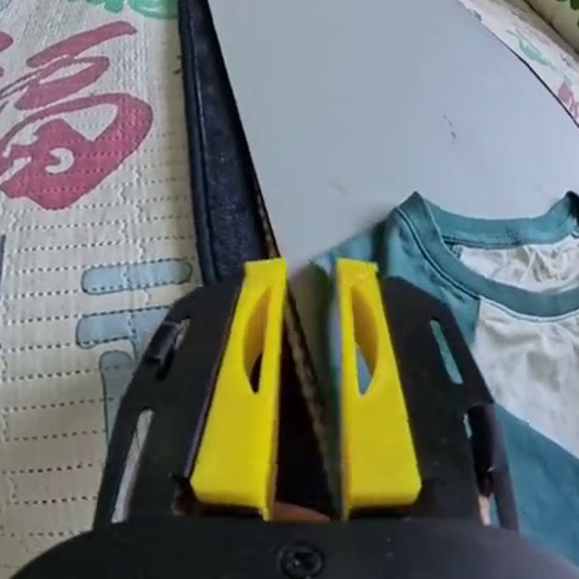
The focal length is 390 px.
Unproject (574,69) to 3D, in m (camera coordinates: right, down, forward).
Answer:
(0.949, -0.722, 0.954)

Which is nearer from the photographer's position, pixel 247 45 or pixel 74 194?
pixel 74 194

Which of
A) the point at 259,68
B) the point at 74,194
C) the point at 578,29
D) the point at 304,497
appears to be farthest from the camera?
the point at 578,29

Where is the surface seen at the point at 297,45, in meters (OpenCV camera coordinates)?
(0.007, -0.340, 0.479)

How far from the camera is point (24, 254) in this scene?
28.6 cm

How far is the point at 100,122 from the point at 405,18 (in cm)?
61.2

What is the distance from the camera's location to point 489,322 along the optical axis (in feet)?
1.086

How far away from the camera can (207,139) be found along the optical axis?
0.368 meters

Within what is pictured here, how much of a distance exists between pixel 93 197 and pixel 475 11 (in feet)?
3.730

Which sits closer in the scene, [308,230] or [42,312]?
[42,312]

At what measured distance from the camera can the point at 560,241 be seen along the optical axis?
415 mm

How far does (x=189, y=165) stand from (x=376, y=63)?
13.39 inches

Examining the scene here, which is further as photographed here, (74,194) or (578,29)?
(578,29)

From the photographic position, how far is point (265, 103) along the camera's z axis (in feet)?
1.322

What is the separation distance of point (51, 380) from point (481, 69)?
791 millimetres

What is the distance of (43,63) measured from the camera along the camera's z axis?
0.395 m

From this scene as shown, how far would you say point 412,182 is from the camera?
401 mm

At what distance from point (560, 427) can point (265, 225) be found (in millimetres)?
338

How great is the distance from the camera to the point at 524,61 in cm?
74.2

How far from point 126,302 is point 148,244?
0.056 meters

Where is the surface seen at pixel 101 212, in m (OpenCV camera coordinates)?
(-0.168, -0.066, 0.322)

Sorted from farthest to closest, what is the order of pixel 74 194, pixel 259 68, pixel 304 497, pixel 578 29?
pixel 578 29, pixel 259 68, pixel 74 194, pixel 304 497

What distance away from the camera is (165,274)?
31.0 centimetres
